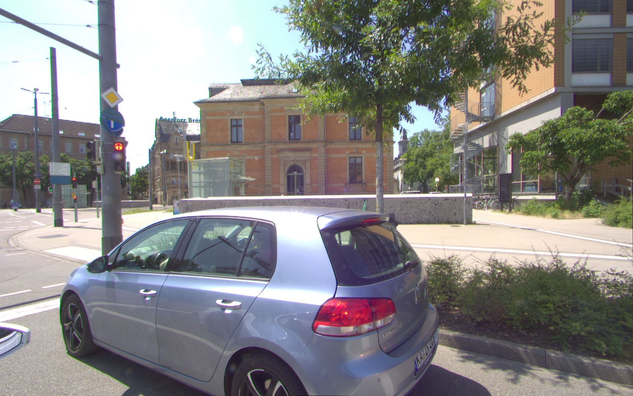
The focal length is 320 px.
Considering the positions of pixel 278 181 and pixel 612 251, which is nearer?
pixel 612 251

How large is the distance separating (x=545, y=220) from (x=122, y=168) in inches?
735

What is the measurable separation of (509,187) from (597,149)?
5.57 meters

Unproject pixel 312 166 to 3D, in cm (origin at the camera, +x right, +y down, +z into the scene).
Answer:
(-46, -362, 3262)

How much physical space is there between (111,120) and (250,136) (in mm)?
25022

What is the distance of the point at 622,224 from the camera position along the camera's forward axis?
12.9m

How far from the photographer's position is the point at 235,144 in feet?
111

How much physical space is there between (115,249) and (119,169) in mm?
7174

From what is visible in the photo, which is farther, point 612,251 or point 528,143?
point 528,143

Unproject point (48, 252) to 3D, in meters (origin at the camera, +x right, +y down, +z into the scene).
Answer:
(-8.49, 1.47, 10.24)

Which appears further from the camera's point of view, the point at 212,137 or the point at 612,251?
the point at 212,137

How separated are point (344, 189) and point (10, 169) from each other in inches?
2586

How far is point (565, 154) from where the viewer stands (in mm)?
18946

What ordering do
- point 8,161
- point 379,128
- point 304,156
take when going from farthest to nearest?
point 8,161, point 304,156, point 379,128

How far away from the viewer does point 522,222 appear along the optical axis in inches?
632

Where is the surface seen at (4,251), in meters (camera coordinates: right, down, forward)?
(-10.33, 1.50, 10.69)

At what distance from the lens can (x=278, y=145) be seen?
32721mm

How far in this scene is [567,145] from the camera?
17.8 meters

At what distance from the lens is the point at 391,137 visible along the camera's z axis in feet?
18.8

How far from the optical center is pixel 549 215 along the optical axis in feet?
57.2

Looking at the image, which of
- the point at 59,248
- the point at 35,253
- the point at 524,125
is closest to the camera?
the point at 35,253

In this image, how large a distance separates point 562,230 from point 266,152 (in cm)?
2561

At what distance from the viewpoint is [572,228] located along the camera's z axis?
517 inches
